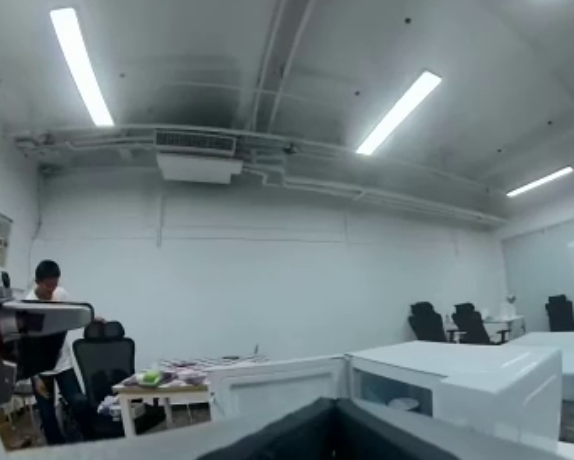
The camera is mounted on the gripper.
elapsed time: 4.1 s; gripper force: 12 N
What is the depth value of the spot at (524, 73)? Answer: approx. 224 centimetres
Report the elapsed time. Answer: The elapsed time is 4.1 s.
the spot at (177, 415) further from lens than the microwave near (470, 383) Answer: yes
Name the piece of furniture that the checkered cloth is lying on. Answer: a table
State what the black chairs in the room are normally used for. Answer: sitting on
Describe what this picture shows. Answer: A white-walled room with long ceiling lights, black office chairs, a cluttered table, an open white microwave-like appliance in the foreground and a person standing at the left.
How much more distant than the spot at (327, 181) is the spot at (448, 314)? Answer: approx. 58 centimetres
